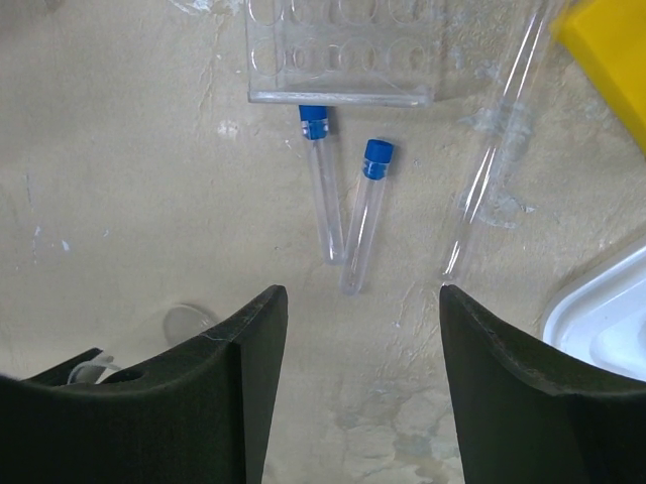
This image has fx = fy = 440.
**Question:** how much further forward from fingertips to the blue cap at (379, 148)
I need it in m. No need to be exact.
**Answer:** 0.08 m more.

